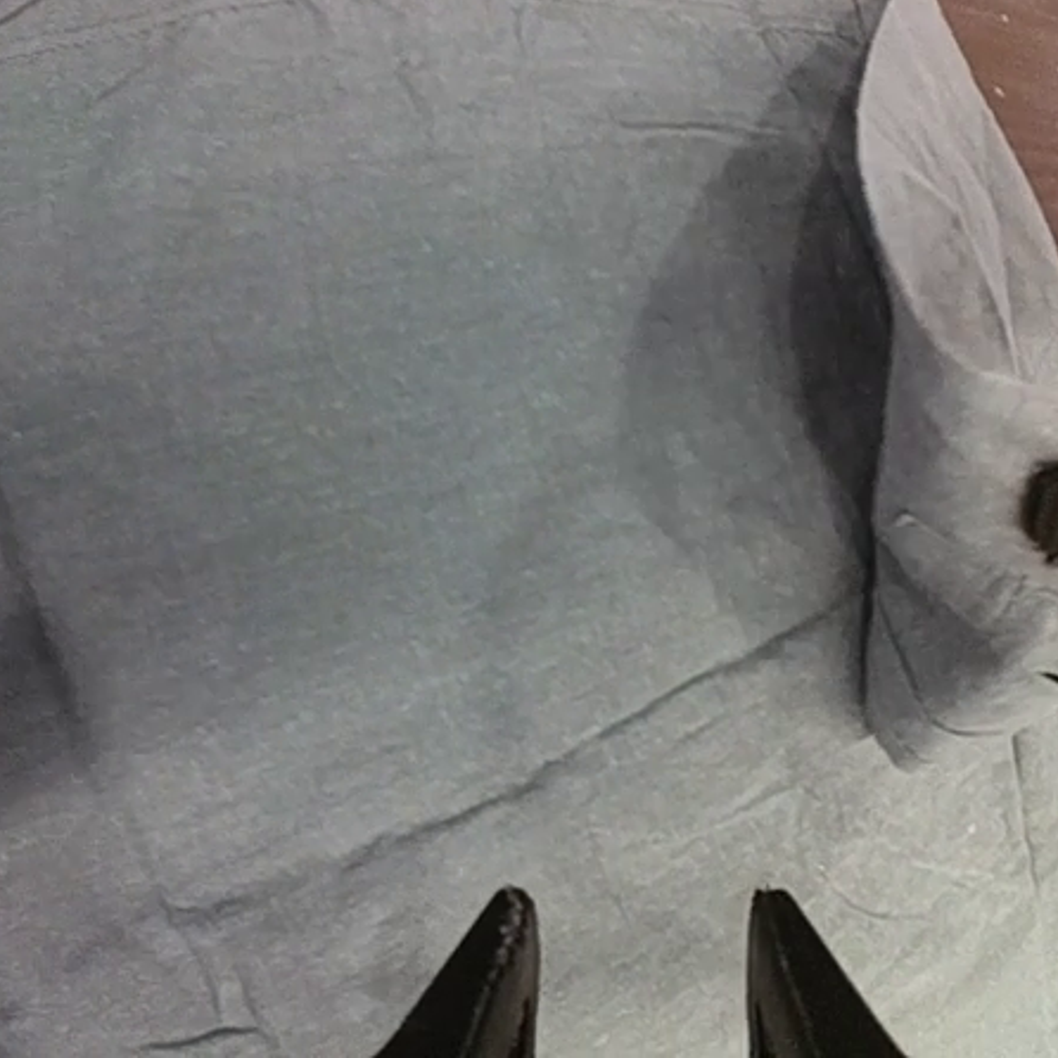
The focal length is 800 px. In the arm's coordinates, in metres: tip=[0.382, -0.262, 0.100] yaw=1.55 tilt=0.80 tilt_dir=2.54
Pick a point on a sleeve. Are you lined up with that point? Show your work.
Sleeve: at (959, 394)
Where the gripper would land if lowered vertically: (451, 819)
Error right in the image ~ 0.078 m
Error up in the image ~ 0.089 m
Image right, in the arm's axes = (cos(yaw), sin(yaw)) = (cos(1.55), sin(1.55)) = (0.021, 1.000)
Image up, in the arm's axes = (-sin(yaw), cos(yaw)) = (-1.000, 0.021)
Move = error right * image right + error up * image up = 0.078 * (0.021, 1.000) + 0.089 * (-1.000, 0.021) = (-0.087, 0.080) m
New position = tip + move = (0.382, -0.262) + (-0.087, 0.080) = (0.295, -0.182) m
Distance to move = sqrt((-0.087)**2 + 0.080**2) = 0.118 m
Lined up (within 0.02 m)? 0.118 >= 0.02, so no
